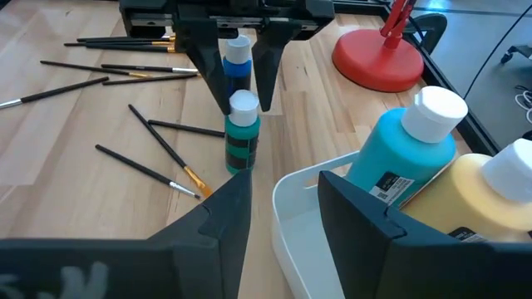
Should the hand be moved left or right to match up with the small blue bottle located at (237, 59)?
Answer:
Left
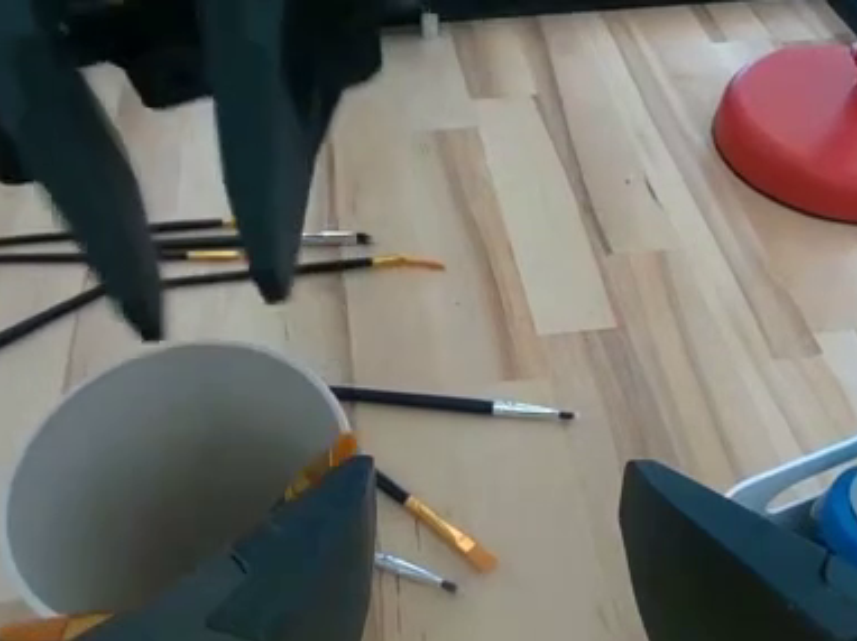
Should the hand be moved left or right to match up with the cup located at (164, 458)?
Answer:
Left
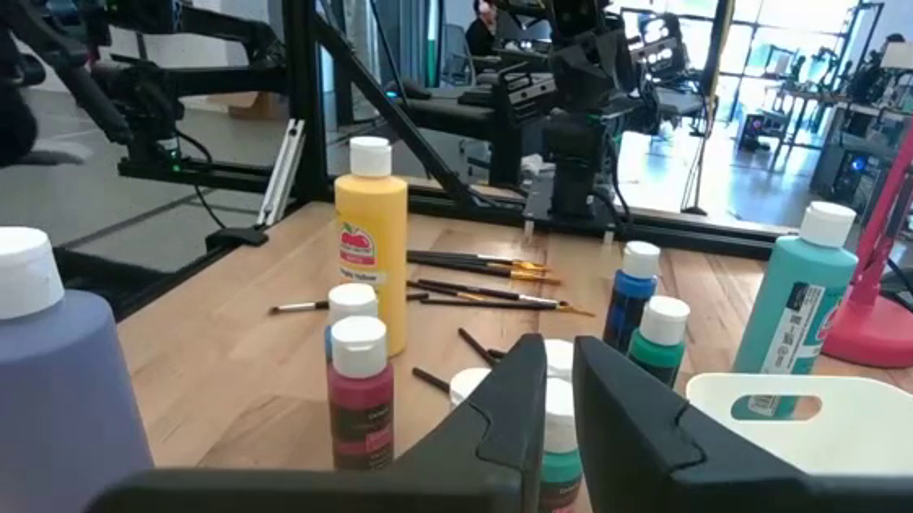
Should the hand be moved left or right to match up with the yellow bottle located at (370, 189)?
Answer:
Left
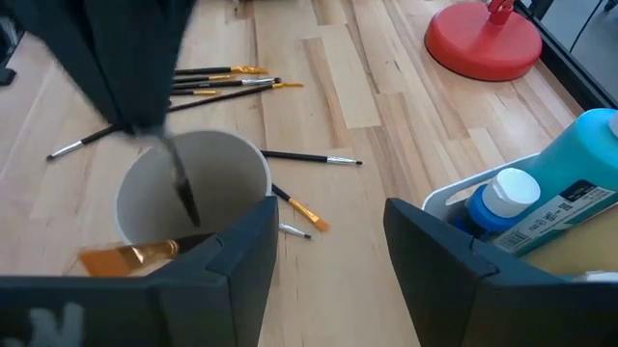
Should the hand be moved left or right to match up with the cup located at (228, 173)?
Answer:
Left
